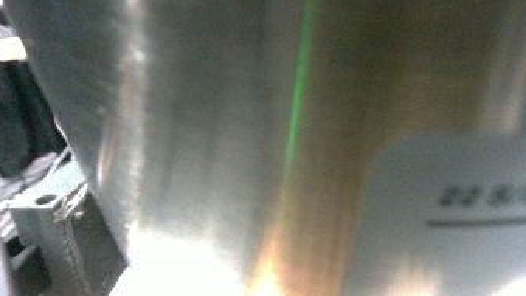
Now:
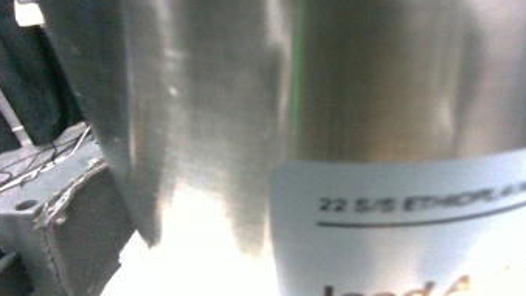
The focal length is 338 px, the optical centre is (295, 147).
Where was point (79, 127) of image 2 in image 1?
[49, 158]
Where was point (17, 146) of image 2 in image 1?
out of view
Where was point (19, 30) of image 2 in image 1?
out of view
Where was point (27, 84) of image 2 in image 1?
out of view
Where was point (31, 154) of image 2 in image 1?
out of view
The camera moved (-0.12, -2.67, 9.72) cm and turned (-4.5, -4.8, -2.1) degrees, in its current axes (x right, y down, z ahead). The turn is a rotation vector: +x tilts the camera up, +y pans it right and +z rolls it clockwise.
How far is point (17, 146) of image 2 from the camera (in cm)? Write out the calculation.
Match in image 1: out of view, so can't triangulate
Depth by eye: about 178.5 cm
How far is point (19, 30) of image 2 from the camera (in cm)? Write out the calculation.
Match in image 1: out of view, so can't triangulate
Depth by eye: about 153.9 cm
